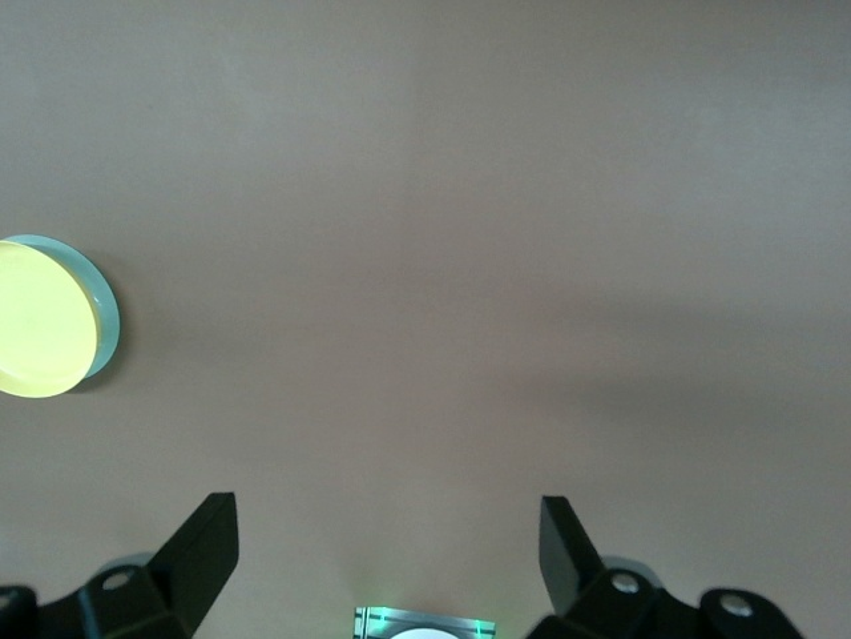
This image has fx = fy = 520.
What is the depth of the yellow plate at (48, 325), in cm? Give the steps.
True size ≈ 16.4 cm
Edge pixels: (49, 257), (49, 396)
Size in pixels = 396 - 257 = 139 px
Distance from the camera = focal length * true size / size in pixels = 520 * 16.4 / 139 = 61.4 cm
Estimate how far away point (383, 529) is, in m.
0.670
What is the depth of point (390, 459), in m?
0.642
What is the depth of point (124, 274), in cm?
59.9
